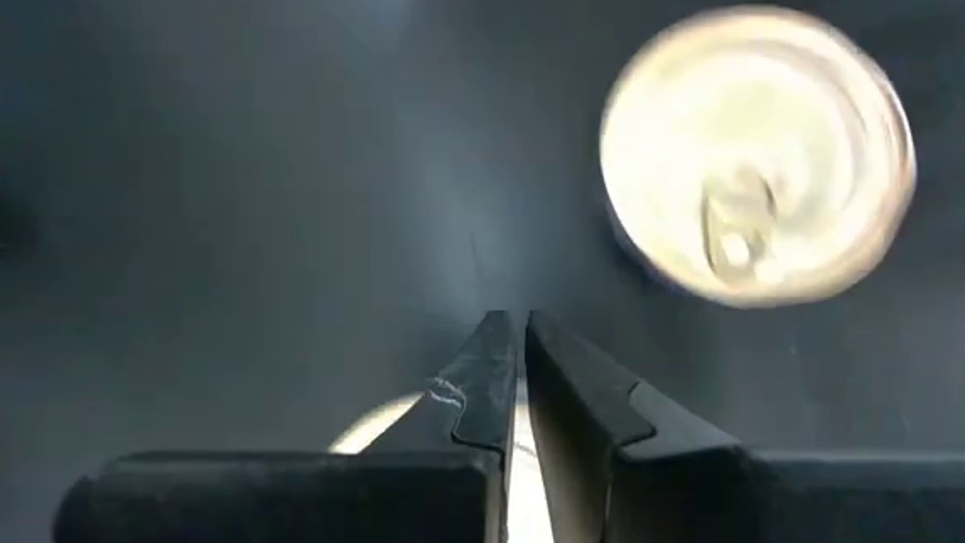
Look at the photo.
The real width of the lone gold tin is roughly 88mm.
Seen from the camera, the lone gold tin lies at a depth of 166mm.
